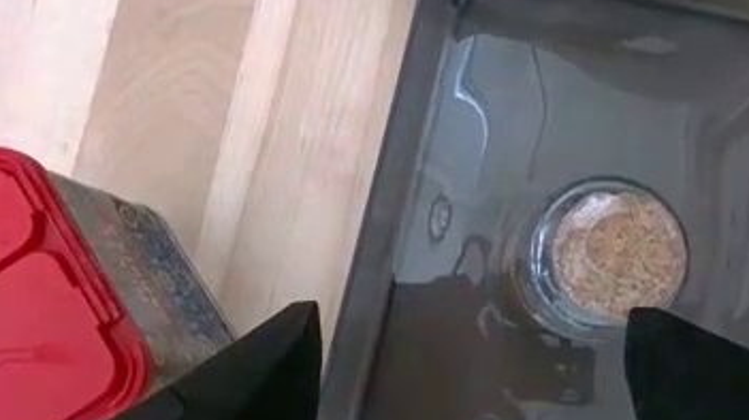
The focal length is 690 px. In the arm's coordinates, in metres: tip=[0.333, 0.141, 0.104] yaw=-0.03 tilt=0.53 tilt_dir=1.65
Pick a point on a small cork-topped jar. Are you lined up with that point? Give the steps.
Small cork-topped jar: at (598, 265)
Spot straight below the gripper: (450, 340)
Error right in the image: about 0.033 m
Error up in the image: about 0.017 m
Image right, in the arm's axes = (cos(yaw), sin(yaw)) = (cos(-0.03), sin(-0.03)) = (1.000, -0.030)
Image up, in the arm's axes = (-sin(yaw), cos(yaw)) = (0.030, 1.000)
Move = error right * image right + error up * image up = 0.033 * (1.000, -0.030) + 0.017 * (0.030, 1.000) = (0.034, 0.016) m
New position = tip + move = (0.333, 0.141) + (0.034, 0.016) = (0.367, 0.157) m
Distance to move = sqrt(0.034^2 + 0.016^2) = 0.038 m
Lined up (within 0.02 m)? 0.038 >= 0.02, so no
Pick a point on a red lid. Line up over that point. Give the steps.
Red lid: at (7, 333)
Spot straight below the gripper: (450, 340)
Error right in the image: about -0.093 m
Error up in the image: about 0.001 m
Image right, in the arm's axes = (cos(yaw), sin(yaw)) = (cos(-0.03), sin(-0.03)) = (1.000, -0.030)
Image up, in the arm's axes = (-sin(yaw), cos(yaw)) = (0.030, 1.000)
Move = error right * image right + error up * image up = -0.093 * (1.000, -0.030) + 0.001 * (0.030, 1.000) = (-0.093, 0.004) m
New position = tip + move = (0.333, 0.141) + (-0.093, 0.004) = (0.240, 0.145) m
Distance to move = sqrt((-0.093)^2 + 0.004^2) = 0.093 m
Lined up to begin with (within 0.02 m)? 0.093 >= 0.02, so no
